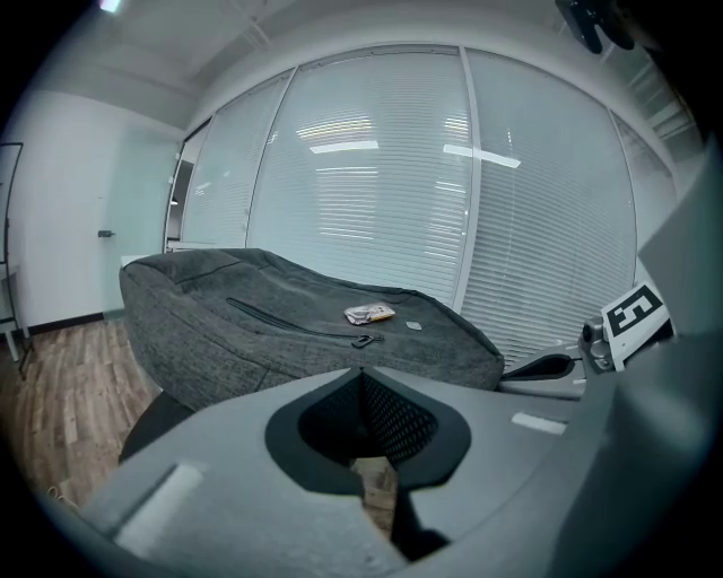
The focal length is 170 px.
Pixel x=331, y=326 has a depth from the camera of 18.7 cm.
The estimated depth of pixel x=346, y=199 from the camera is 69.2 cm.
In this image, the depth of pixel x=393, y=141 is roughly 60.5 cm.
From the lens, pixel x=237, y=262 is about 20.4 cm away.
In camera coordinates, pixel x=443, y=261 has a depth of 61.2 cm.
